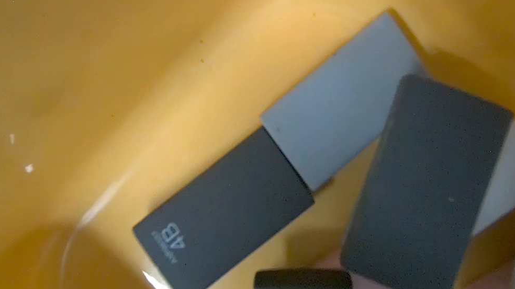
(1) Set the gripper width for the dark grey eraser at (213, 223): how wide is it?
Solution: 2.4 centimeters
(2) Guess the length of the dark grey eraser at (213, 223).
Solution: 4.4 centimeters
(3) Could you check which is nearer to the camera, the dark grey eraser at (213, 223) or the shallow yellow plastic storage box?
Solution: the shallow yellow plastic storage box
